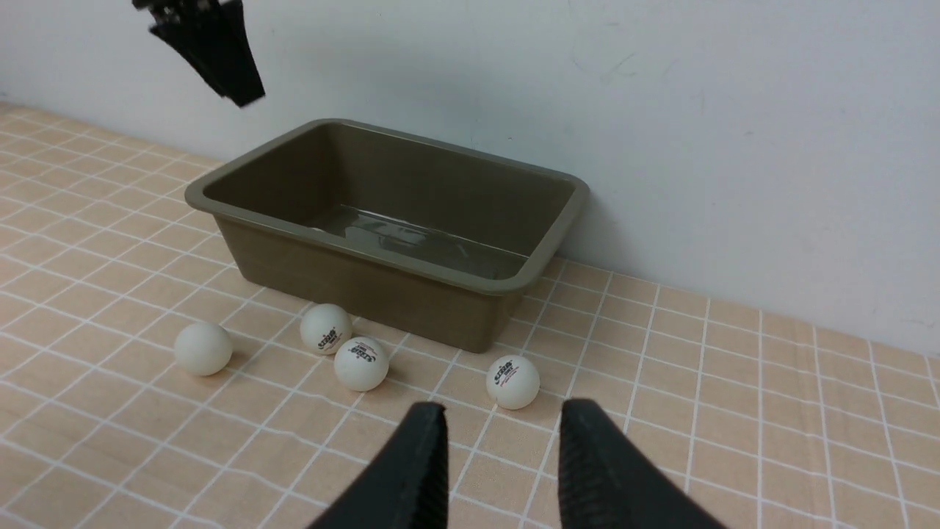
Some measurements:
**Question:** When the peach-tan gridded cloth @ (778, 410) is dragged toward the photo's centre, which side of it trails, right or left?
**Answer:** right

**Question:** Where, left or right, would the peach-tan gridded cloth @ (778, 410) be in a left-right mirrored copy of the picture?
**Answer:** left

